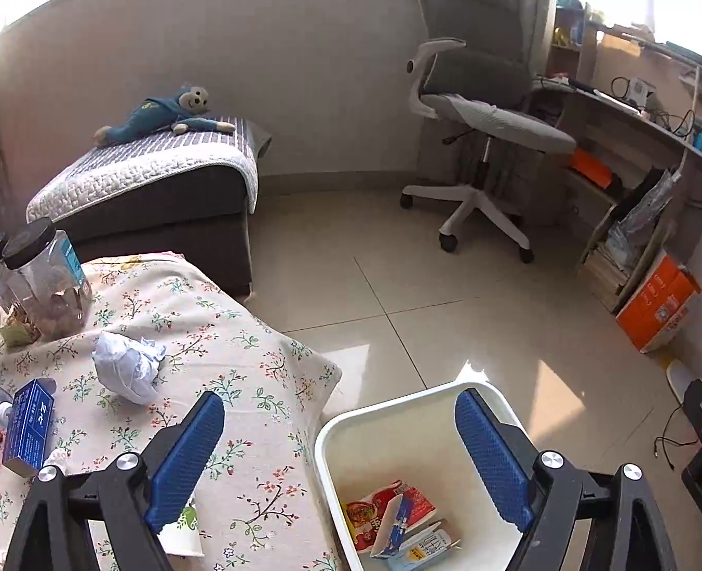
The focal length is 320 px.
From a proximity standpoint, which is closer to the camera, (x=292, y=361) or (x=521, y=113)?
(x=292, y=361)

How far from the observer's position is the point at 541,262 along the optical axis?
1089 mm

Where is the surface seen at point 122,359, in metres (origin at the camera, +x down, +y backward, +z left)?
(0.069, -0.252, 0.225)

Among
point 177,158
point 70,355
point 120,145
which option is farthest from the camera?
point 120,145

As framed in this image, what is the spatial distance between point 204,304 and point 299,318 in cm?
35.0

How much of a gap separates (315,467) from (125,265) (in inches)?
17.33

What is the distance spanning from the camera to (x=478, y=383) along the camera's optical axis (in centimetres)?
33.9

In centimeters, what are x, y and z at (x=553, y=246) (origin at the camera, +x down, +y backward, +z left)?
(-18.6, -120.8, -89.4)

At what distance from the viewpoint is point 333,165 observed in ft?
4.244

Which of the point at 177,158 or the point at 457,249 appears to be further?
the point at 457,249

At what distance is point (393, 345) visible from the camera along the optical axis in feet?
2.378

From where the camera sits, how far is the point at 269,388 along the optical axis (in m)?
0.315

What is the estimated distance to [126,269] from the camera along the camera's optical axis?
0.434m

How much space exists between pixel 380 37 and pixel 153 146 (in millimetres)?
937

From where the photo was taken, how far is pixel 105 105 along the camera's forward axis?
77.7 cm

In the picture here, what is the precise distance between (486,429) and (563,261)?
1355 millimetres

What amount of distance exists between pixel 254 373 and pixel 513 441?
0.300 metres

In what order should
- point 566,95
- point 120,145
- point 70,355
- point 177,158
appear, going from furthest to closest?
point 566,95 → point 120,145 → point 177,158 → point 70,355

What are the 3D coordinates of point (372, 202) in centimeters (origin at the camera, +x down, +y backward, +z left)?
(-34.2, -129.0, -8.9)

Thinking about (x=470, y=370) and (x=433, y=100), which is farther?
(x=433, y=100)

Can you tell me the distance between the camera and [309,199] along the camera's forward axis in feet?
4.183

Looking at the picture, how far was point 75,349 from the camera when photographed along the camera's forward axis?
304 mm

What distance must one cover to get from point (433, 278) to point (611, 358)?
25.45 inches
